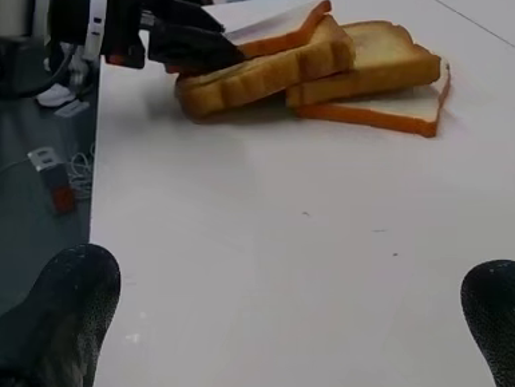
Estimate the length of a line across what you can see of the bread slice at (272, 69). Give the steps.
Real size ≈ 13.4 cm
Edges: (182, 107), (350, 37)
Size in pixels = √((350 − 182)² + (107 − 37)²) = 182 px
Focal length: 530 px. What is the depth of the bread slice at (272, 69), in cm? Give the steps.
Depth = focal length × real size ÷ size in pixels = 530 × 13.4 ÷ 182 = 39.0 cm
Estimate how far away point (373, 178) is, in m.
0.34
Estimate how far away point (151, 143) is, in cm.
39.3
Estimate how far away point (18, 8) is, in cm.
35.6
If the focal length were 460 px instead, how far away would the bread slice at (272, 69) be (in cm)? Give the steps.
Depth = focal length × real size ÷ size in pixels = 460 × 13.4 ÷ 182 = 33.9 cm
